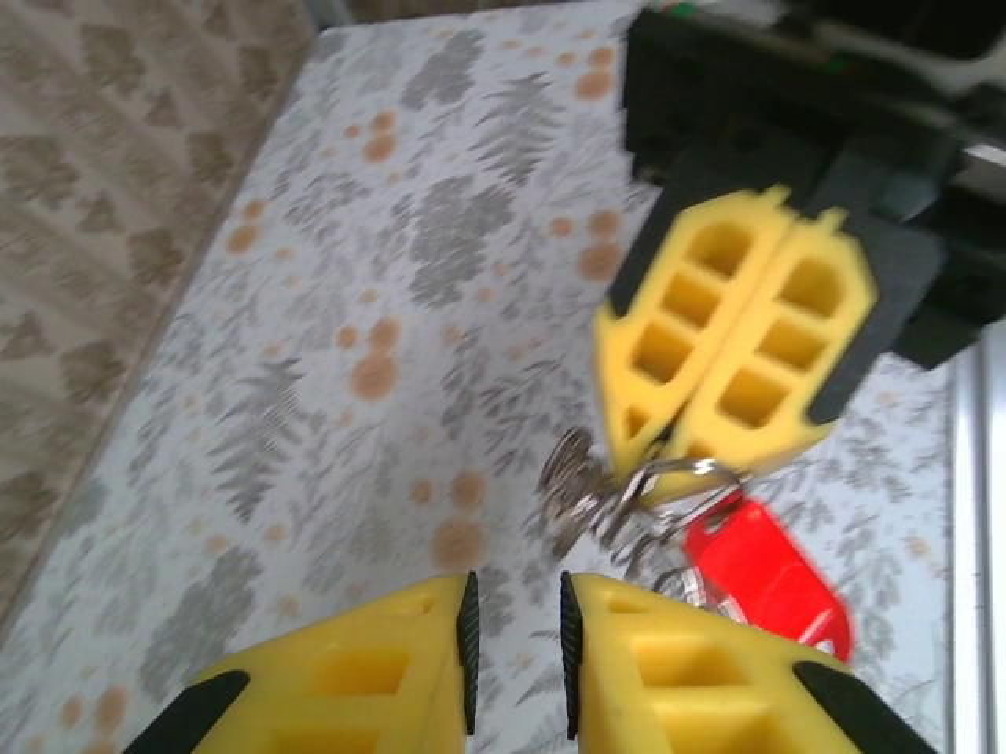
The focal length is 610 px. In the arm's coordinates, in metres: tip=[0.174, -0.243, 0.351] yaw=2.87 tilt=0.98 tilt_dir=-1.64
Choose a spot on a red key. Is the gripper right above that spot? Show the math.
Red key: at (745, 556)
Where the gripper would land: (678, 682)
Offset right in the image ≈ 0.035 m
Offset up in the image ≈ 0.012 m
Image right, in the arm's axes = (cos(yaw), sin(yaw)) = (cos(2.87), sin(2.87)) = (-0.963, 0.268)
Image up, in the arm's axes = (-sin(yaw), cos(yaw)) = (-0.268, -0.963)
Move = offset right × image right + offset up × image up = 0.035 × (-0.963, 0.268) + 0.012 × (-0.268, -0.963) = (-0.037, -0.002) m
Target = tip + move = (0.174, -0.243) + (-0.037, -0.002) = (0.137, -0.245) m
Distance to move = √((-0.037)² + (-0.002)²) = 0.037 m
Lined up (within 0.02 m)? 0.037 ≥ 0.02, so no
